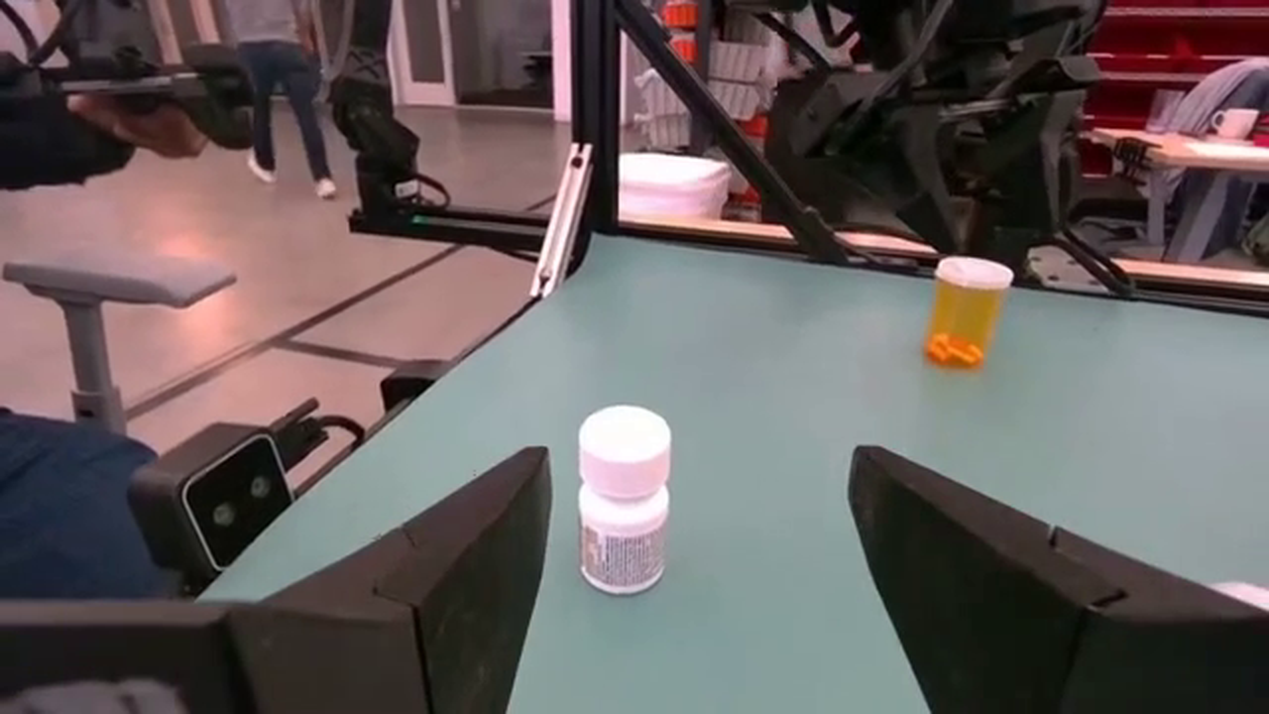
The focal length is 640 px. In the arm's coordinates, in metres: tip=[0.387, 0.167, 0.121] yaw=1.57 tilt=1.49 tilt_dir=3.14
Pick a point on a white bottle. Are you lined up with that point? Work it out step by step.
White bottle: at (623, 502)
Spot straight below the gripper: below the picture
Error right in the picture ≈ -0.015 m
Error up in the picture ≈ 0.099 m
Picture right, in the arm's axes = (cos(yaw), sin(yaw)) = (cos(1.57), sin(1.57)) = (0.001, 1.000)
Picture up, in the arm's axes = (-sin(yaw), cos(yaw)) = (-1.000, 0.001)
Move = error right × picture right + error up × picture up = -0.015 × (0.001, 1.000) + 0.099 × (-1.000, 0.001) = (-0.099, -0.015) m
Goal = tip + move = (0.387, 0.167) + (-0.099, -0.015) = (0.288, 0.152) m
Length of the move = √((-0.099)² + (-0.015)²) = 0.100 m
Lined up (within 0.02 m)? 0.100 ≥ 0.02, so no
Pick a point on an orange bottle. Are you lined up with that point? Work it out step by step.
Orange bottle: at (970, 314)
Spot straight below the gripper: below the picture
Error right in the picture ≈ 0.205 m
Error up in the picture ≈ 0.298 m
Picture right, in the arm's axes = (cos(yaw), sin(yaw)) = (cos(1.57), sin(1.57)) = (0.001, 1.000)
Picture up, in the arm's axes = (-sin(yaw), cos(yaw)) = (-1.000, 0.001)
Move = error right × picture right + error up × picture up = 0.205 × (0.001, 1.000) + 0.298 × (-1.000, 0.001) = (-0.298, 0.205) m
Goal = tip + move = (0.387, 0.167) + (-0.298, 0.205) = (0.089, 0.372) m
Length of the move = √((-0.298)² + 0.205²) = 0.362 m
Lined up (within 0.02 m)? 0.362 ≥ 0.02, so no
